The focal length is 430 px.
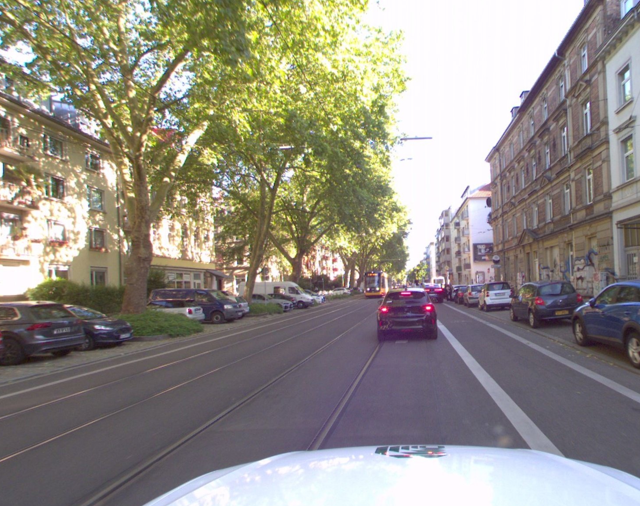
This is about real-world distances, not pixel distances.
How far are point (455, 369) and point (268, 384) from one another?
126 inches

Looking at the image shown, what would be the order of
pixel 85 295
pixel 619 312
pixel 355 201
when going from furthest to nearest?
pixel 355 201
pixel 85 295
pixel 619 312

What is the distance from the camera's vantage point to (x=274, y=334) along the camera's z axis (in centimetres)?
1515

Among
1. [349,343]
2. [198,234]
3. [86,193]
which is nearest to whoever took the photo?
[349,343]

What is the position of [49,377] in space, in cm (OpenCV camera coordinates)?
(-566, 272, 1041)

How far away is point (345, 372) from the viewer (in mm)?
7531

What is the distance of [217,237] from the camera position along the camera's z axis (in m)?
62.1

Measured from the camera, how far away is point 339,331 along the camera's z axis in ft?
48.4

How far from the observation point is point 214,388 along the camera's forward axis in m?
7.14

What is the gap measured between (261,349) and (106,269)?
26861 mm

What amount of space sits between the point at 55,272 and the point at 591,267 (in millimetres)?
33530

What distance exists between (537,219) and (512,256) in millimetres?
7652

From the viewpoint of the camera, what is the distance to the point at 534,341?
10181mm

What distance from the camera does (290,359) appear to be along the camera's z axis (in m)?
9.50

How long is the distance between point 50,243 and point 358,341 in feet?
83.2

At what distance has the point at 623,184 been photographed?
17315 millimetres

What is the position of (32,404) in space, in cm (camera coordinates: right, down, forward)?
(-413, 226, 716)

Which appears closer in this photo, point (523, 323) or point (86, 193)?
point (523, 323)

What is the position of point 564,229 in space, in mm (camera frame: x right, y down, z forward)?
(15404, -1529, 24432)

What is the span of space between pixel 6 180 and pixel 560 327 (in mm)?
31393

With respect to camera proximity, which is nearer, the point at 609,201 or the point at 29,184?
the point at 609,201

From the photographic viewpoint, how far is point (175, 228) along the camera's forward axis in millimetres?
44431
